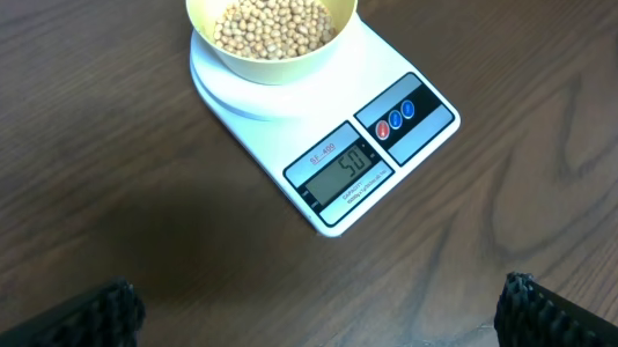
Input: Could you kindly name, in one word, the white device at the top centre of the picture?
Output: Scale
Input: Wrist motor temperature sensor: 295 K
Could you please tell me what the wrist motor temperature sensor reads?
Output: The wrist motor temperature sensor reads 295 K.
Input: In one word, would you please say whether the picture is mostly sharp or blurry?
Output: Sharp
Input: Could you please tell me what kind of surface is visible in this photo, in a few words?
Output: Dark brown wood-grain surface
Input: Camera distance of the white rectangular digital scale at column 295, row 134 in cm? Number only.
Output: 28.5
